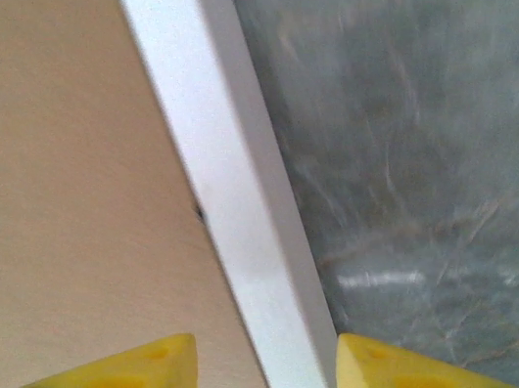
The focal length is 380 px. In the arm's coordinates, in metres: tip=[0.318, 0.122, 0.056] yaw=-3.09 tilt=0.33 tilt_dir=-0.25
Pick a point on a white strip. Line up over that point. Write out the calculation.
White strip: at (187, 30)
Where the gripper would land: (290, 302)
Error right in the picture ~ -0.028 m
Error up in the picture ~ 0.074 m
Picture right, in the arm's axes = (cos(yaw), sin(yaw)) = (cos(-3.09), sin(-3.09)) = (-0.999, -0.052)
Picture up, in the arm's axes = (-sin(yaw), cos(yaw)) = (0.052, -0.999)
Move = error right * picture right + error up * picture up = -0.028 * (-0.999, -0.052) + 0.074 * (0.052, -0.999) = (0.032, -0.072) m
Target = tip + move = (0.318, 0.122) + (0.032, -0.072) = (0.350, 0.050) m
Length of the move = sqrt(0.032**2 + (-0.072)**2) = 0.079 m
Already lined up (within 0.02 m)? 0.079 >= 0.02, so no
